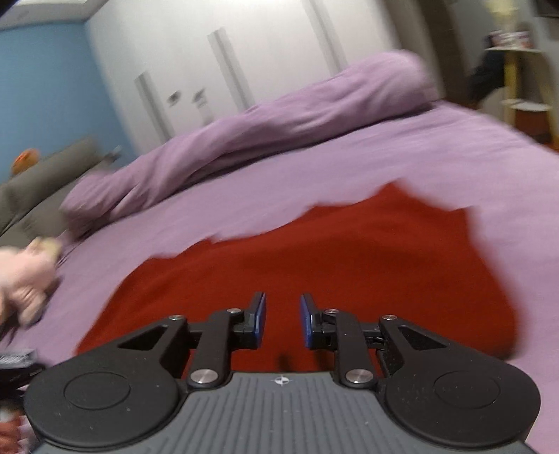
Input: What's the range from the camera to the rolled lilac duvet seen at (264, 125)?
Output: Its depth is about 747 millimetres.
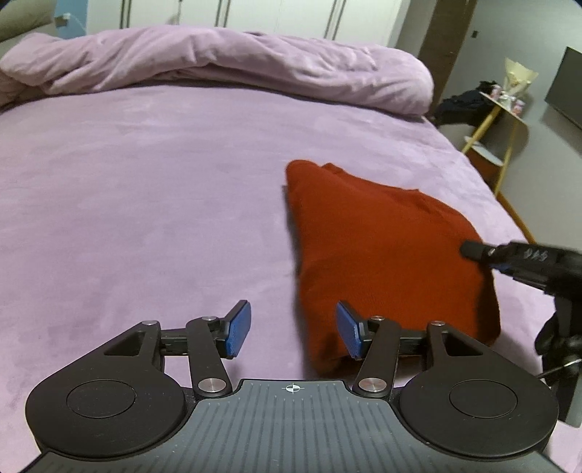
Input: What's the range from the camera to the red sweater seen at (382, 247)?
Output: Its depth is about 243 millimetres.
